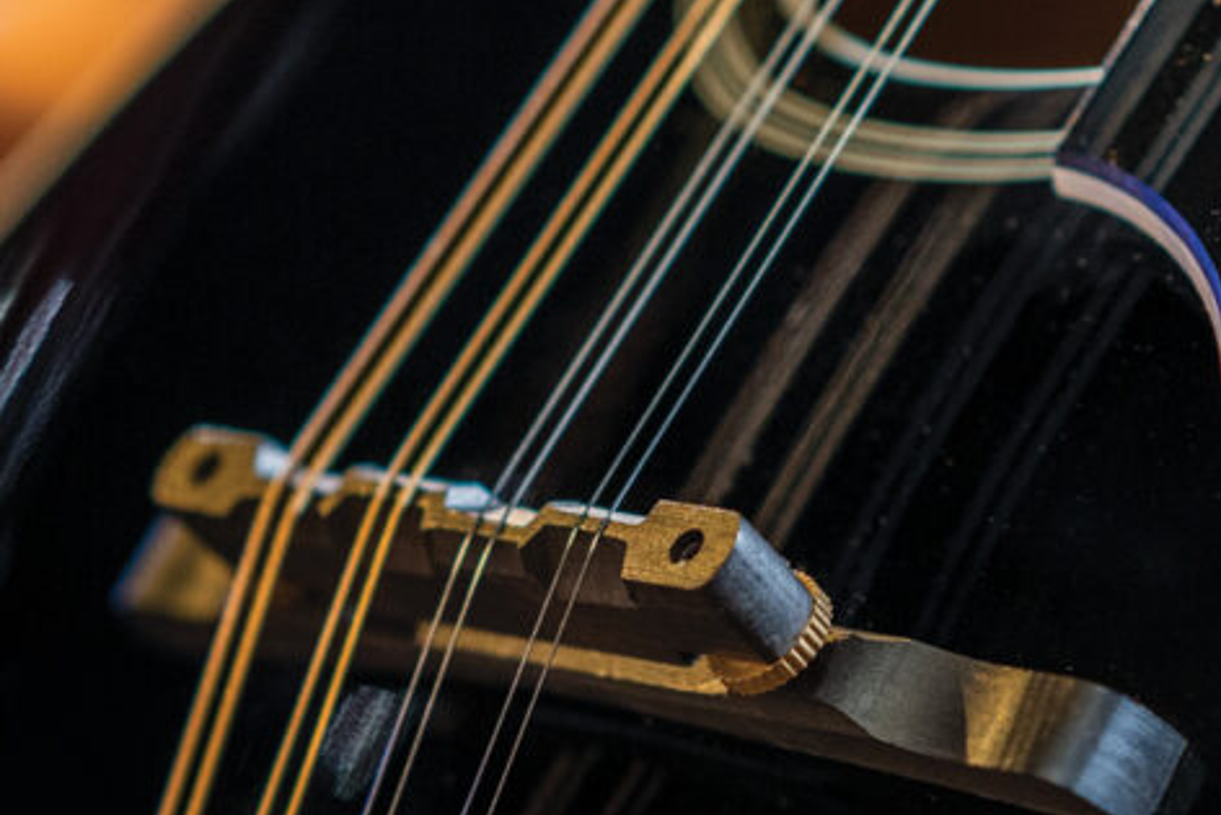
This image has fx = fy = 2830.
Operator: What's the range from the camera to the brass bridge at (x=655, y=630)?
A. 0.259 m
B. 0.128 m
C. 0.522 m
D. 0.063 m
Robot: A.
